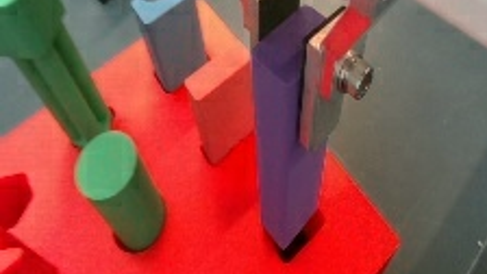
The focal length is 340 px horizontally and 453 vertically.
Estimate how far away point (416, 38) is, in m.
0.35
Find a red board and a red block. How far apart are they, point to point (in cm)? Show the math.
Red board: at (214, 253), depth ~ 21.3 cm
Red block: at (220, 96), depth ~ 20.3 cm
Gap across the image ~ 7.2 cm
Depth gap = 21.3 - 20.3 = 1.0 cm
Straight-line distance = sqrt(gap across the image**2 + depth gap**2) = sqrt(7.2**2 + 1.0**2) = 7.3 cm
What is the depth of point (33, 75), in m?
0.19
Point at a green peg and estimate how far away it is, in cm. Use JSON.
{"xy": [111, 172], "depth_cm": 17.8}
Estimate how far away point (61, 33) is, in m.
0.20
